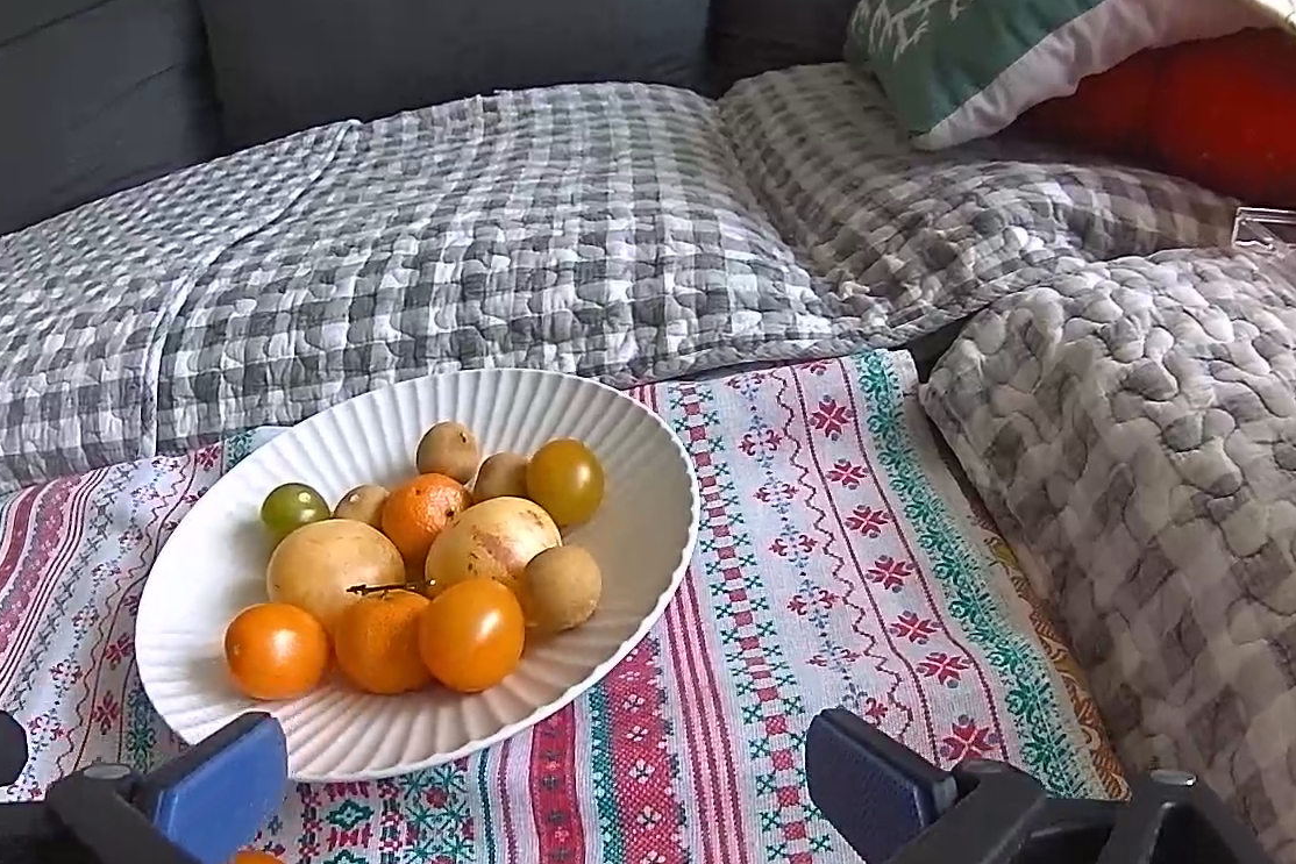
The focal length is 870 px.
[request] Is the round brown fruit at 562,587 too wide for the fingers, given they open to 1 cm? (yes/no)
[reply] Yes
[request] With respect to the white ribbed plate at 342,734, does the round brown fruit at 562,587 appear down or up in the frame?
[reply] up
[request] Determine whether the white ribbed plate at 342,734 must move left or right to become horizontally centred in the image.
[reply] right
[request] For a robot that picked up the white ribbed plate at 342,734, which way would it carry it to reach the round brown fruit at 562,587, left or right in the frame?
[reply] right
